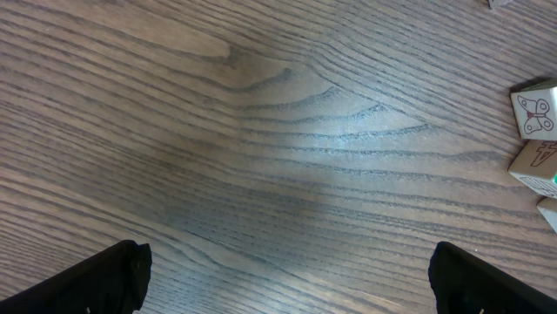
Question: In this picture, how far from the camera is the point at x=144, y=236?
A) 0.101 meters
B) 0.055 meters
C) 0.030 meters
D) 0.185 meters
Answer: D) 0.185 meters

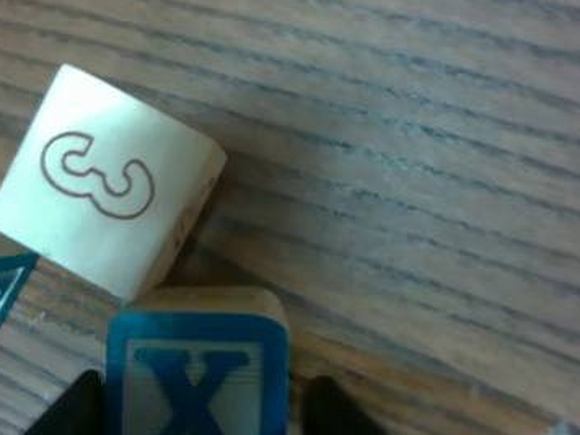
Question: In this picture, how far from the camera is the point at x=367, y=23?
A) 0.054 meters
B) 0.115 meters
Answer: B) 0.115 meters

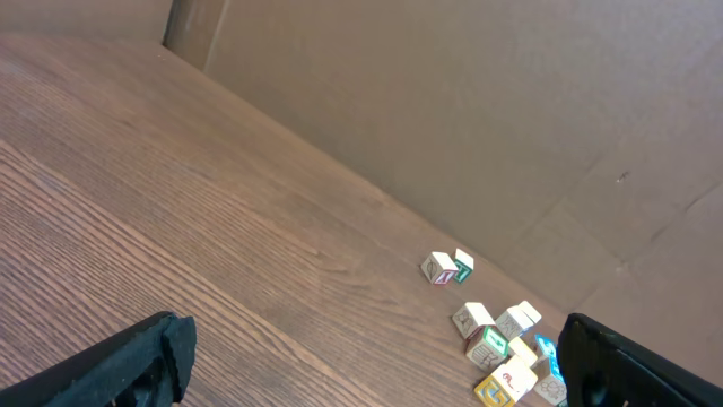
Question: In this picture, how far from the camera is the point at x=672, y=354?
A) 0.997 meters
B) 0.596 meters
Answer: B) 0.596 meters

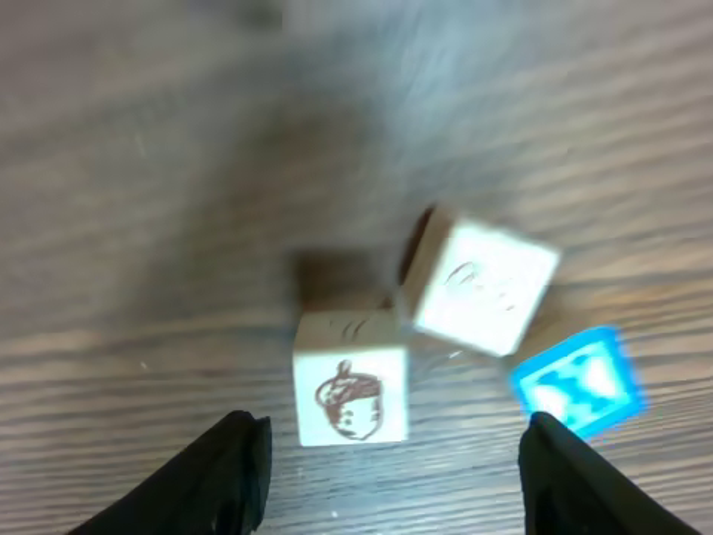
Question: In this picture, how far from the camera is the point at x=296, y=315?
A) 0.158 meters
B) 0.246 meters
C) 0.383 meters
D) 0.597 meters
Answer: A) 0.158 meters

